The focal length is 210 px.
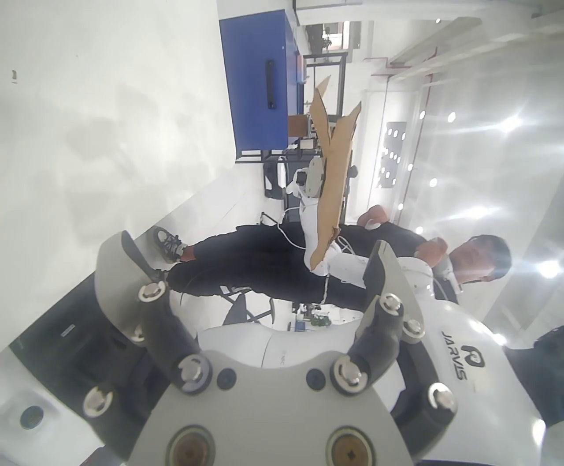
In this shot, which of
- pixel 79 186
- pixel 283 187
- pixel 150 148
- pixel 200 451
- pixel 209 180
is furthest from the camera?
pixel 283 187

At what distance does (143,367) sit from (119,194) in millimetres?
284

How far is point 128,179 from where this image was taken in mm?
293

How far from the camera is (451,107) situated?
15.605 ft

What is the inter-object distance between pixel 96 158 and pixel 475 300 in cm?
569.6

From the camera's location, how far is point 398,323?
7.7cm

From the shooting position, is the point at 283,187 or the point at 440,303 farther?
the point at 283,187

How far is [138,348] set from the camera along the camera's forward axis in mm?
74

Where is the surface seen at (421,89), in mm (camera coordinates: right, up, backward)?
(4186, 4045, -5654)

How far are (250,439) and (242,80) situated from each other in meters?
0.841

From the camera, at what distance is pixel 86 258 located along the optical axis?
0.238m

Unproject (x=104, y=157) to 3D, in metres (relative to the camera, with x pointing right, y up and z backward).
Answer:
(-0.214, 0.095, -0.256)

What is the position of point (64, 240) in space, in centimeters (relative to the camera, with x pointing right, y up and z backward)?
(-22.6, -0.8, -21.5)

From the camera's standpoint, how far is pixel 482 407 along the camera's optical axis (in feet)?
0.775

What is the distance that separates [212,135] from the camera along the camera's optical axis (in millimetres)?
520

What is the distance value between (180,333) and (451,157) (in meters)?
6.613

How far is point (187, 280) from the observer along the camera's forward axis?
1057mm

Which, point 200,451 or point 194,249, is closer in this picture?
point 200,451

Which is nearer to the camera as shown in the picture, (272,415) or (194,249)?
(272,415)

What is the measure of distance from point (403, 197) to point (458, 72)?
3.407 meters

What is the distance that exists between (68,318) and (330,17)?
6846 millimetres

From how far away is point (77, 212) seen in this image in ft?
0.743

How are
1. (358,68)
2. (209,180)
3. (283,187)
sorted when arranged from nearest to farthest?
(209,180) < (283,187) < (358,68)
